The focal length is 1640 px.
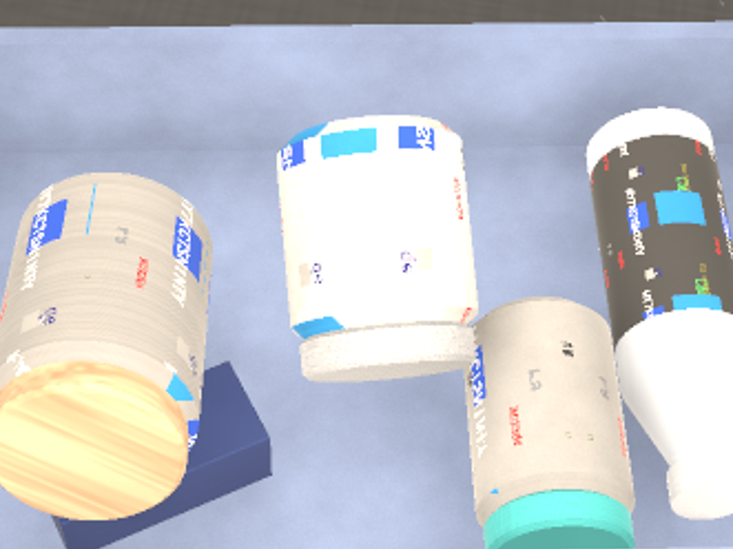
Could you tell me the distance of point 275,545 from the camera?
2.114ft

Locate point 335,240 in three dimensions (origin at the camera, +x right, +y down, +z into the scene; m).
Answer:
(-0.012, -0.013, 0.613)

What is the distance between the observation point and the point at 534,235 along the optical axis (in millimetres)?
736

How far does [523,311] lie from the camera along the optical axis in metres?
0.640

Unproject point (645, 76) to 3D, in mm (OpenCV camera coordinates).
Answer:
(124, -88, 729)

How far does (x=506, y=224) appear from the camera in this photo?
2.425ft

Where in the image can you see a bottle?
(676,302)

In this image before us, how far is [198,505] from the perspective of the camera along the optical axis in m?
0.652

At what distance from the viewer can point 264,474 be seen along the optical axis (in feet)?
2.159

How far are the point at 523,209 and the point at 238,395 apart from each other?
0.572 ft

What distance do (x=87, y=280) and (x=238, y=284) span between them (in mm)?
132

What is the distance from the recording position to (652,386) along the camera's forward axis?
642 mm

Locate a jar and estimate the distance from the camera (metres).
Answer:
[100,348], 0.569 metres

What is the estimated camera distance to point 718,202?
690mm
